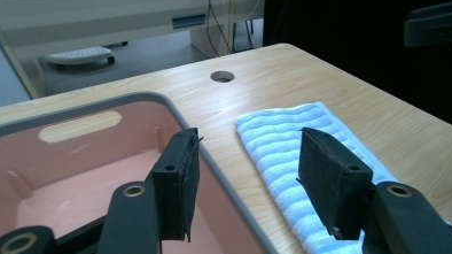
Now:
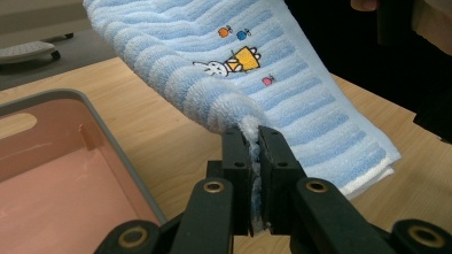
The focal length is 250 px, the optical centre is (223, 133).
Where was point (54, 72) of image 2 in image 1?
[108, 75]
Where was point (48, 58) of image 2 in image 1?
[104, 61]
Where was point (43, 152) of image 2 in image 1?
[120, 149]
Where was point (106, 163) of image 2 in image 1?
hidden
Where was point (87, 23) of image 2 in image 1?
[144, 32]
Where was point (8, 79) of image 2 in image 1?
[69, 79]
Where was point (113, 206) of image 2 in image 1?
hidden
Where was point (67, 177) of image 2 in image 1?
[139, 176]
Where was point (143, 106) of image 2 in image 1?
[209, 115]
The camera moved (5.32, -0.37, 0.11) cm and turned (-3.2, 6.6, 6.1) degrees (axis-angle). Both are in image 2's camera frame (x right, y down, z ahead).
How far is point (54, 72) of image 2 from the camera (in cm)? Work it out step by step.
In image 1: (108, 75)
Lens distortion: small
Corrected for the turn = (108, 75) rotated by (3.2, -6.6, -6.1) degrees = (62, 71)
Parallax in x = 62 − 54 = 8 px, too small to triangulate
Estimated depth ≈ 152.6 cm
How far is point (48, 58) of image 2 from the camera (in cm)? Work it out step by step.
In image 1: (104, 61)
Lens distortion: small
Corrected for the turn = (104, 61) rotated by (3.2, -6.6, -6.1) degrees = (55, 56)
Parallax in x = 55 − 48 = 7 px, too small to triangulate
Estimated depth ≈ 165.7 cm
